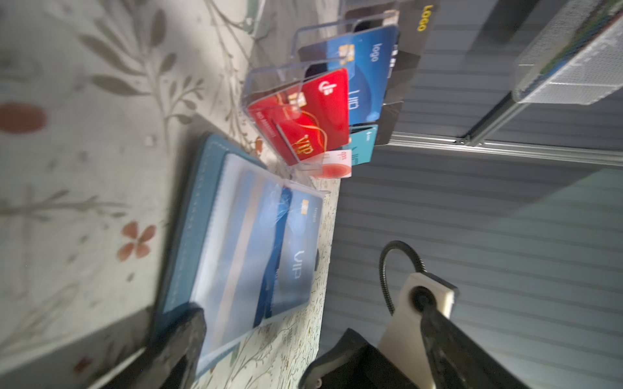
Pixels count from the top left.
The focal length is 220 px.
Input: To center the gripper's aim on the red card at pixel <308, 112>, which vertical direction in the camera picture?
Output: Up, as the camera sees it.
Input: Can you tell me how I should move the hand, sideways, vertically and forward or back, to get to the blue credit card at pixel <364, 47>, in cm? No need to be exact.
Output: 3 cm to the right, 10 cm up and 8 cm forward from the fingertips.
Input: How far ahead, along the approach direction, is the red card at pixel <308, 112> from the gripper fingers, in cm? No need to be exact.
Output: It's 8 cm.
